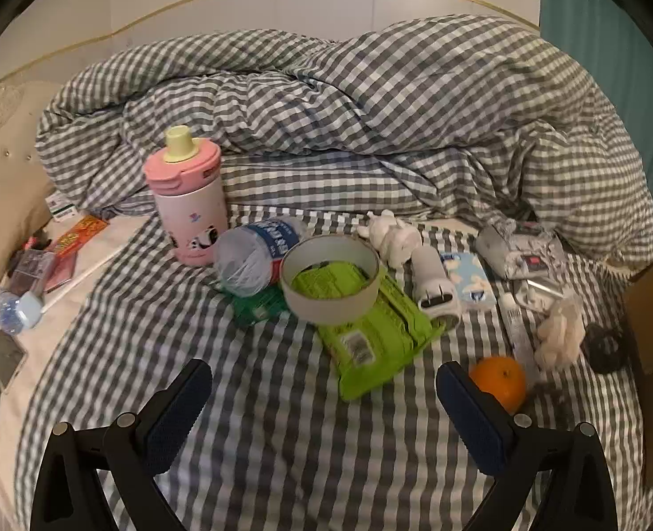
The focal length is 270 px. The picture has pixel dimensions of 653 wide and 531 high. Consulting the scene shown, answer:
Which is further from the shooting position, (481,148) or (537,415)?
(481,148)

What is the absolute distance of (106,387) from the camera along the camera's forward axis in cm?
18.0

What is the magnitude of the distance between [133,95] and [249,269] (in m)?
0.375

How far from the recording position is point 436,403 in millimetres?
190

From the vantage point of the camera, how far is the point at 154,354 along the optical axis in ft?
0.693

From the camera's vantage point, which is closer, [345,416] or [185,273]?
[345,416]

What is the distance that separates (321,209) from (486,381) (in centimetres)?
28.2

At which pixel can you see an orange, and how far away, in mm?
(500,381), 167 mm

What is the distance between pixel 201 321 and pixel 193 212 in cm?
11.3

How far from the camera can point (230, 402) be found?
7.05 inches

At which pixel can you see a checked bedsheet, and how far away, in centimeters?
[289,447], 16.9 centimeters

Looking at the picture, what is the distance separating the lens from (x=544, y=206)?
0.967 feet

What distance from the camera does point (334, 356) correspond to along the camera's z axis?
8.27 inches

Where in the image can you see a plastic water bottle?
(253, 256)

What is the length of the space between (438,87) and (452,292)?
0.225m

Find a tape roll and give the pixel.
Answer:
(330, 275)

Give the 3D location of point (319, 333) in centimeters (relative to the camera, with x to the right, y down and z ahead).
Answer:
(-0.6, 6.1, 24.0)

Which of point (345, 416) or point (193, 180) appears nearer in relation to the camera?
point (345, 416)

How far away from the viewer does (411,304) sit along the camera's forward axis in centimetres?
22.6

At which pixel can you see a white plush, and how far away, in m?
(396, 237), 0.287 m

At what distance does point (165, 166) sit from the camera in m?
0.222

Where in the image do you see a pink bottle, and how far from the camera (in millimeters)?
(187, 203), 247 millimeters

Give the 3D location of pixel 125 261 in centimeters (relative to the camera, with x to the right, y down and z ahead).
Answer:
(-26.3, -1.1, 28.8)
